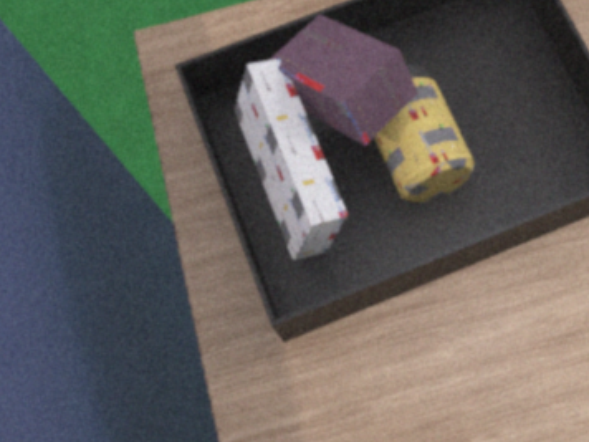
I want to know how far the box at (346, 78) is from the camera. Roughly is fine.
=> Depth: 834 mm.
Compare the spot at (386, 277) with the spot at (378, 37): which one is closer to the camera?
=> The spot at (386, 277) is in front.
camera to the jar at (424, 144) distance pls
Roughly is fine.
=> 871 mm or so.
